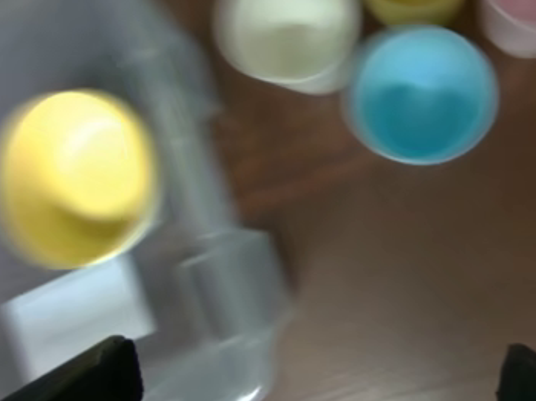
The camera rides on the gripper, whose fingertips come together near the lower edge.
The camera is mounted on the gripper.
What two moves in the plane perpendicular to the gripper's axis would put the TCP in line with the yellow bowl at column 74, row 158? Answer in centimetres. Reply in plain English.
The in-plane displacement from the gripper axis to the yellow bowl at column 74, row 158 amounts to 18.1 cm to the left and 5.5 cm down.
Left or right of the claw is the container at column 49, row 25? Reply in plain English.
Compared with the jaws, the container at column 49, row 25 is off to the left.
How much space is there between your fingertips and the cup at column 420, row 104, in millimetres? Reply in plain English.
The distance separating the cup at column 420, row 104 from the fingertips is 235 mm.
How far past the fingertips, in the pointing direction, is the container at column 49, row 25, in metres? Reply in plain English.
In the gripper's forward direction, the gap from the tips to the container at column 49, row 25 measures 0.276 m.
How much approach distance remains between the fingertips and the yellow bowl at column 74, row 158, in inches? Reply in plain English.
The axial distance from the jaws to the yellow bowl at column 74, row 158 is 11.0 in.
